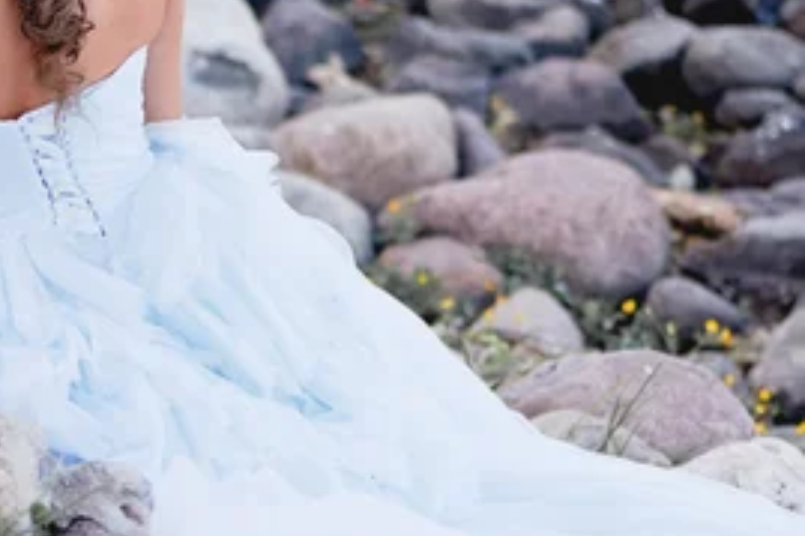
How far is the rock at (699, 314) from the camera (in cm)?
767.6
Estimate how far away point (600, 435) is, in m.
5.238
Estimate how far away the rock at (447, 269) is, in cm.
760.0
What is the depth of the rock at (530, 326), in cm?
724.2
